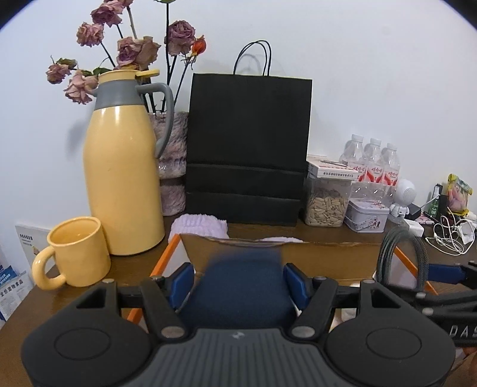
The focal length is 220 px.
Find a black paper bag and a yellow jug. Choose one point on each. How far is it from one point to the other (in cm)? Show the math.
Black paper bag: at (247, 135), depth ≈ 43.1 cm
Yellow jug: at (121, 148), depth ≈ 28.8 cm
Offset in the image plane ≈ 20.3 cm
Depth offset = 43.1 − 28.8 = 14.3 cm
Distance = √(offset in the image plane² + depth offset²) = √(20.3² + 14.3²) = 24.8 cm
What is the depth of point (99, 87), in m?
0.264
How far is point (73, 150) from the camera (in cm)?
54.3
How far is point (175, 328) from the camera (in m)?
0.062
